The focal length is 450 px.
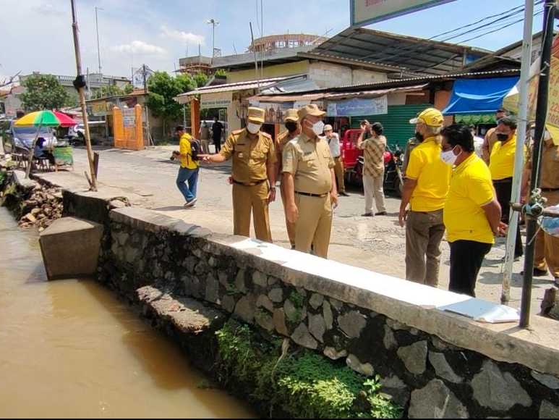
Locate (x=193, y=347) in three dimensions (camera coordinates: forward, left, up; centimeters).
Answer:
(406, 77, -123)

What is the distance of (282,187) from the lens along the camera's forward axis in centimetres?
438

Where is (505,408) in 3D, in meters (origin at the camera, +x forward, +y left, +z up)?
(2.21, -1.10, -0.96)

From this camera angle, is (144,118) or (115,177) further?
(144,118)

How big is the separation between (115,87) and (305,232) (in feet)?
158

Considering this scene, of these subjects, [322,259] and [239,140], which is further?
[239,140]

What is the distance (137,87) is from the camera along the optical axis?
4186 cm

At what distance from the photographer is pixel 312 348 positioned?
3228mm

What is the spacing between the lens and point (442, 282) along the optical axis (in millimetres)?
4724

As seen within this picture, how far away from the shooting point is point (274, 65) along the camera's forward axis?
61.1ft

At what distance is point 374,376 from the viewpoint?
2796 mm

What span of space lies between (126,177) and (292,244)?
10.2 metres

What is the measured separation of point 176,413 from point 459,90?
943 cm

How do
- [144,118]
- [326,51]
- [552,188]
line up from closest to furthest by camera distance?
[552,188]
[326,51]
[144,118]

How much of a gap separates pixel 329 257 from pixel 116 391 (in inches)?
114

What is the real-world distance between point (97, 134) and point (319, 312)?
3624 centimetres

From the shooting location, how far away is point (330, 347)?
3088mm

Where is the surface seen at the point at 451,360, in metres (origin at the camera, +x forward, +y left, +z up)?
(2.42, -0.92, -0.80)

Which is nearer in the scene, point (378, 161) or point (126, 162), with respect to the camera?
point (378, 161)

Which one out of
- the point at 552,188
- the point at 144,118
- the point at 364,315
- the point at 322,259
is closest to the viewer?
the point at 364,315

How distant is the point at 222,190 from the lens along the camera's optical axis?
11.3 meters

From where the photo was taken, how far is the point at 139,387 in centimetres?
371

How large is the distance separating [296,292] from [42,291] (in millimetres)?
4203
